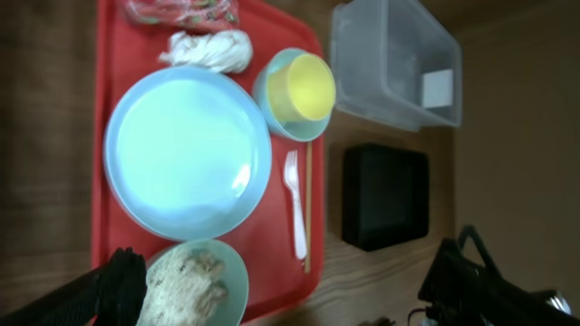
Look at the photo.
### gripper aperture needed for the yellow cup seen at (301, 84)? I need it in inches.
Looks like 3.2 in.

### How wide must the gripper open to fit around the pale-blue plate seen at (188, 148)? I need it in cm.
18.1 cm or so.

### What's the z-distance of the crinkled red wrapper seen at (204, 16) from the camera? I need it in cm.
I'd say 32.9 cm.

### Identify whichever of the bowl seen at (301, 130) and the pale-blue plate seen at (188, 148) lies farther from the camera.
I think the bowl.

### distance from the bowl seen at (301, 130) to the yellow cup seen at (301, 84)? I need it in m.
About 0.074 m apart.

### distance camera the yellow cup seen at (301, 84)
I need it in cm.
About 32.6 cm from the camera.

